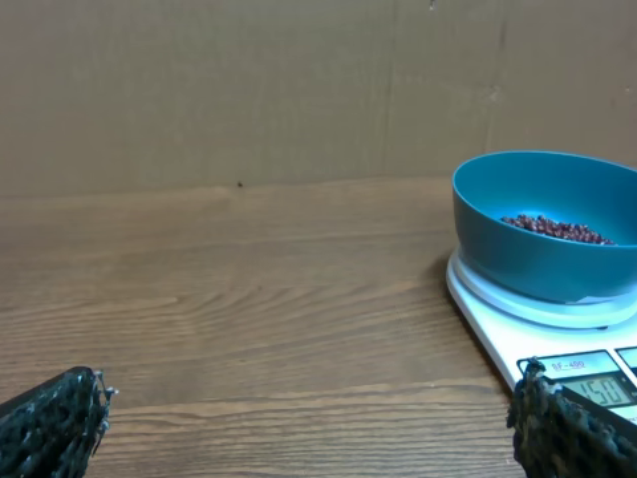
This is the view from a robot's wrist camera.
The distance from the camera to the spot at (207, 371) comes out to 12.3 inches.
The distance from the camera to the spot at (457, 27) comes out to 21.4 inches.
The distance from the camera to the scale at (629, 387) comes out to 10.8 inches.
